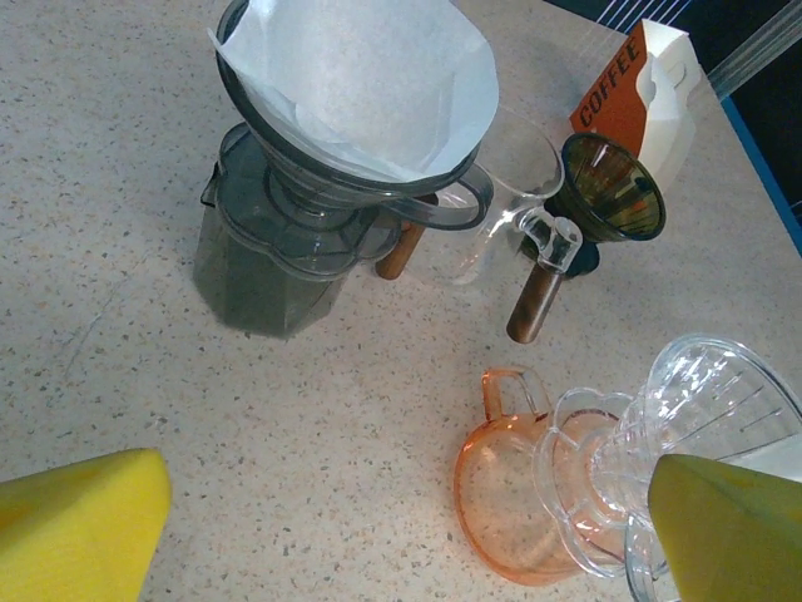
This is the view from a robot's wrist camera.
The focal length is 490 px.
Q: Taking the point where the gripper's fingers meet when closed as the origin, give the x, y, z location of the brown handle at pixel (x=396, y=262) in metres along the camera axes, x right, y down, z forward.
A: (-0.004, -0.059, 0.233)
Q: Could you estimate how far the white paper filter is from the gripper's fingertips in each direction? Please give signed x, y, z in metres, where the axes are x right, y down, z forward.
A: (-0.010, -0.124, 0.113)
